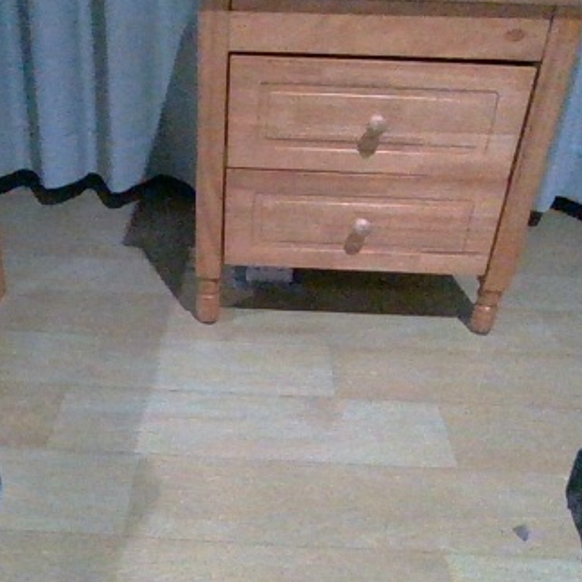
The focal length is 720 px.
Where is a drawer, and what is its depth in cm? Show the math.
Position in the image: (446, 121)
Endpoints: (228, 111), (522, 123)
Apparent size = √((522 − 228)² + (123 − 111)²) = 294 px
Actual size ≈ 35.9 cm
Depth = focal length × actual size ÷ apparent size = 720 × 35.9 ÷ 294 = 87.9 cm
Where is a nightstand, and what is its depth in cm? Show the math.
Position in the image: (383, 85)
Endpoints: (197, 130), (549, 144)
Apparent size = √((549 − 197)² + (144 − 130)²) = 352 px
Actual size ≈ 43.4 cm
Depth = focal length × actual size ÷ apparent size = 720 × 43.4 ÷ 352 = 88.8 cm
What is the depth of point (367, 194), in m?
0.927
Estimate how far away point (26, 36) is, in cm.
117.2
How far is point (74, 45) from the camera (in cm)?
116.1
